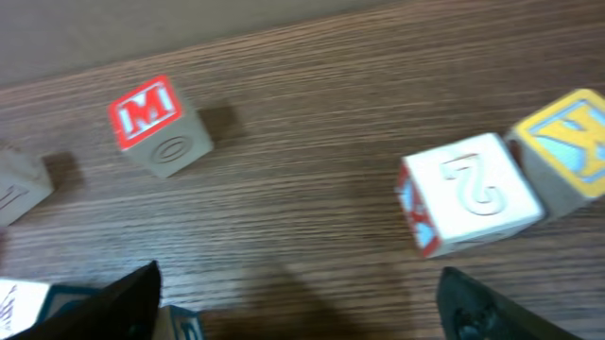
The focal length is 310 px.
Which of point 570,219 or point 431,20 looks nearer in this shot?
point 570,219

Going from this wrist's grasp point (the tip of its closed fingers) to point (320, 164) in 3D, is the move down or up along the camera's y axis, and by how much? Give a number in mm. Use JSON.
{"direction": "up", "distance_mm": 37}

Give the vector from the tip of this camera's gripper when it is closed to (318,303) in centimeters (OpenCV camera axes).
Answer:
(0.7, 1.8, 2.5)

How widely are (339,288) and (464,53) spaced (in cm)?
13.5

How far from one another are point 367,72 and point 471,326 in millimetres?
128

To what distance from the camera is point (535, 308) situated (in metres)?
0.107

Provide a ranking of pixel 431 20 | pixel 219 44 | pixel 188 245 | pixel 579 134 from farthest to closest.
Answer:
pixel 219 44 → pixel 431 20 → pixel 188 245 → pixel 579 134

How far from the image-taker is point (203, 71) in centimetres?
18.8

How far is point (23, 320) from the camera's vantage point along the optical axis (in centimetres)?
10.6

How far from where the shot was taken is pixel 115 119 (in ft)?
0.456

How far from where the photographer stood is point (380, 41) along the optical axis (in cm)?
17.4

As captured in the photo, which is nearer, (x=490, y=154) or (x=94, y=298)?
(x=94, y=298)

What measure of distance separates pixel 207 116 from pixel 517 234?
0.513 feet

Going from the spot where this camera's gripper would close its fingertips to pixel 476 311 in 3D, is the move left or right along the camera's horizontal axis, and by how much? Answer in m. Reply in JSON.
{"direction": "right", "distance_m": 0.044}

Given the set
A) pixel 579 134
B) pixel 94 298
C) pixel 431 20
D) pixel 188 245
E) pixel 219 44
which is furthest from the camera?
pixel 219 44

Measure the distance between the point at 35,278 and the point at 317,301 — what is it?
136mm

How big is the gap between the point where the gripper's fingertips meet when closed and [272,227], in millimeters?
45

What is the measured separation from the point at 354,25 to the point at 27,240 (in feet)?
0.701

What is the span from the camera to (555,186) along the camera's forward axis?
0.320 ft

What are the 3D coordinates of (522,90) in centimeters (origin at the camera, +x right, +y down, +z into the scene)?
(10.6, -3.8, 14.5)

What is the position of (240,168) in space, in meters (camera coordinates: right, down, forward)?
(-0.029, 0.000, 0.153)

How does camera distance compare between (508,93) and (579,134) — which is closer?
(579,134)

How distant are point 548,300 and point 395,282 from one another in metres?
0.052

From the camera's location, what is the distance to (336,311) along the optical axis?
118 millimetres

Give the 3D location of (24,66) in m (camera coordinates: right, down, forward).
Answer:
(-0.187, -0.070, 0.206)

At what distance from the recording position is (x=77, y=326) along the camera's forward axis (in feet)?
0.198

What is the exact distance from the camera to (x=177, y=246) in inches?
5.53
